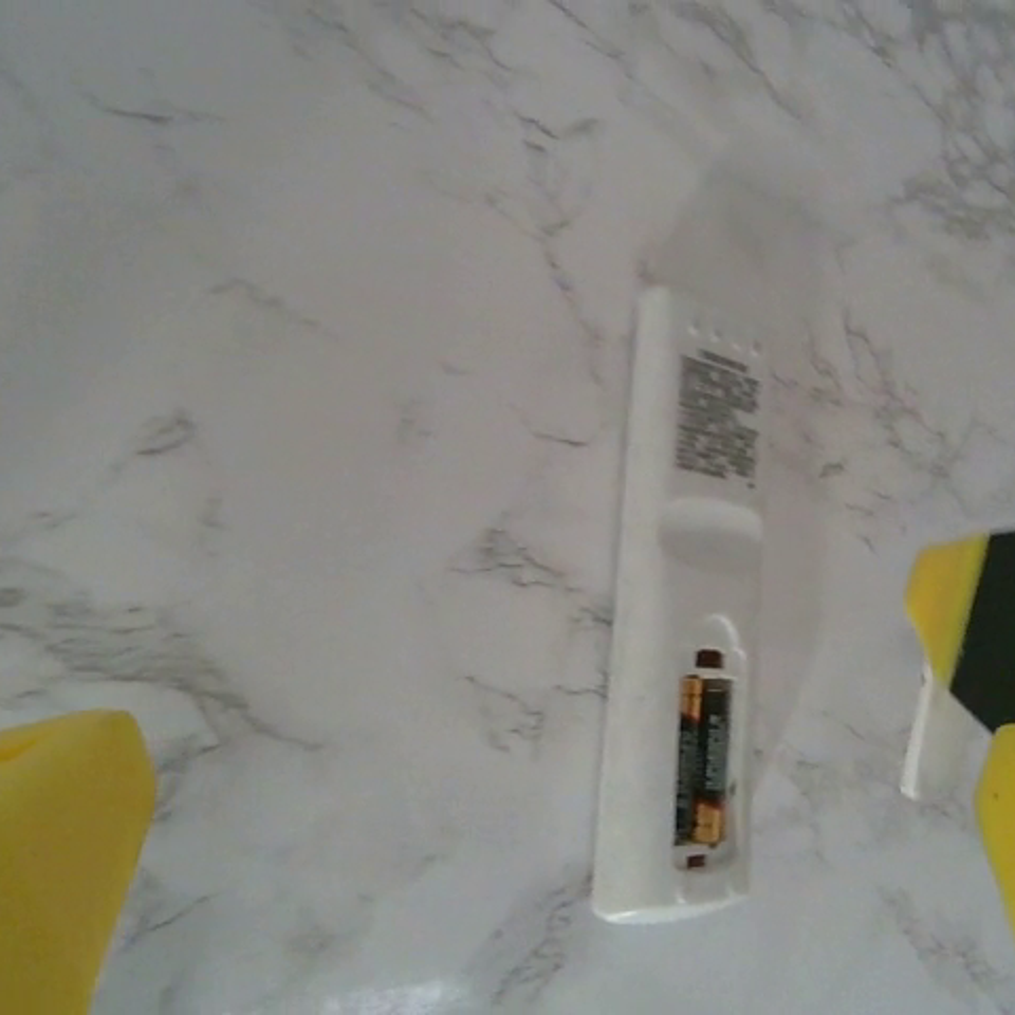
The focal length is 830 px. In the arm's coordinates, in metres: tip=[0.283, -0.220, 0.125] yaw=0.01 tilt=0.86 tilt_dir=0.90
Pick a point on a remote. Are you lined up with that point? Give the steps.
Remote: pixel (696, 614)
Where the gripper would land if lowered vertically: (270, 677)
Gap right in the picture ≈ 0.112 m
Gap up in the picture ≈ 0.015 m
Picture right, in the arm's axes = (cos(yaw), sin(yaw)) = (cos(0.01), sin(0.01)) = (1.000, 0.010)
Picture up, in the arm's axes = (-sin(yaw), cos(yaw)) = (-0.010, 1.000)
Move = gap right * picture right + gap up * picture up = 0.112 * (1.000, 0.010) + 0.015 * (-0.010, 1.000) = (0.112, 0.016) m
Goal = tip + move = (0.283, -0.220) + (0.112, 0.016) = (0.395, -0.204) m
Distance to move = sqrt(0.112^2 + 0.016^2) = 0.113 m
Lined up (within 0.02 m)? 0.113 >= 0.02, so no
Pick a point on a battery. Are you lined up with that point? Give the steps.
Battery: pixel (705, 758)
Where the gripper would land if lowered vertically: (270, 677)
Gap right in the picture ≈ 0.115 m
Gap up in the picture ≈ -0.025 m
Picture right, in the arm's axes = (cos(yaw), sin(yaw)) = (cos(0.01), sin(0.01)) = (1.000, 0.010)
Picture up, in the arm's axes = (-sin(yaw), cos(yaw)) = (-0.010, 1.000)
Move = gap right * picture right + gap up * picture up = 0.115 * (1.000, 0.010) + (-0.025) * (-0.010, 1.000) = (0.115, -0.024) m
Goal = tip + move = (0.283, -0.220) + (0.115, -0.024) = (0.398, -0.244) m
Distance to move = sqrt(0.115^2 + (-0.024)^2) = 0.117 m
Lined up (within 0.02 m)? 0.117 >= 0.02, so no
